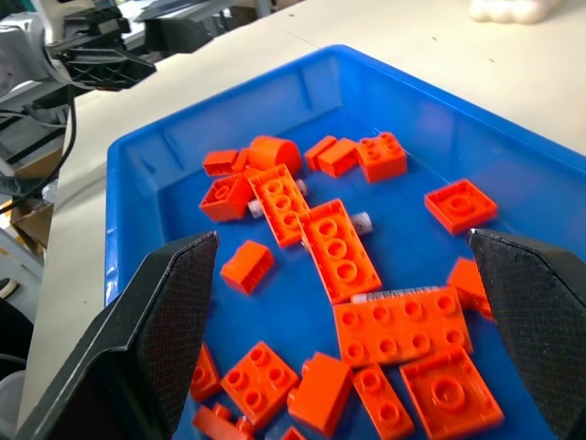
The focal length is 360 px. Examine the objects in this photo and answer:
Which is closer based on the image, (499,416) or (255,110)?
(499,416)

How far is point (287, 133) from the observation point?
0.355m

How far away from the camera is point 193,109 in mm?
318

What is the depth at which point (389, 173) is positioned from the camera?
269 millimetres

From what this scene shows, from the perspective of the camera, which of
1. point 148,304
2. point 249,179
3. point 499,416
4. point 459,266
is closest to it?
point 148,304

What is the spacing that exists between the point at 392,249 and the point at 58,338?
0.796 ft

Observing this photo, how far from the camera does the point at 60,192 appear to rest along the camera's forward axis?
0.416 meters

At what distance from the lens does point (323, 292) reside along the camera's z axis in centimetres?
21.5

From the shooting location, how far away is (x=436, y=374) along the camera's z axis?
0.161m

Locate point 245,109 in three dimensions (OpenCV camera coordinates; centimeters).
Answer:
(-4.1, -10.2, 33.7)

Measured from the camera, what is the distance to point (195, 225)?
289mm

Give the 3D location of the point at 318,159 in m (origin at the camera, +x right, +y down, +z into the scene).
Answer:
(0.024, -0.049, 0.297)

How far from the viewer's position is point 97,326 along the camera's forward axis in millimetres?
61

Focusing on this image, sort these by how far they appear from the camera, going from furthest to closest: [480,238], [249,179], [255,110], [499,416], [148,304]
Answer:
[255,110] > [249,179] > [499,416] > [480,238] > [148,304]

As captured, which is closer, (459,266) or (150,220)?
(459,266)

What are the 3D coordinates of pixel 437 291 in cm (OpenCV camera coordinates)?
(7.5, 3.6, 18.2)

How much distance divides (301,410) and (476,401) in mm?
74

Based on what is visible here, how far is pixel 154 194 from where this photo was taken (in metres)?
0.331

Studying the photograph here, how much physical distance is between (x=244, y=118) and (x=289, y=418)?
259 mm

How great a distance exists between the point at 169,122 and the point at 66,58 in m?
0.093

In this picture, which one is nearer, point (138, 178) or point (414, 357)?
point (414, 357)

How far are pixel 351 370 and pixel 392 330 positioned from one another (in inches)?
1.10

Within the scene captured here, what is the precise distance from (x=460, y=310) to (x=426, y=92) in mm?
142
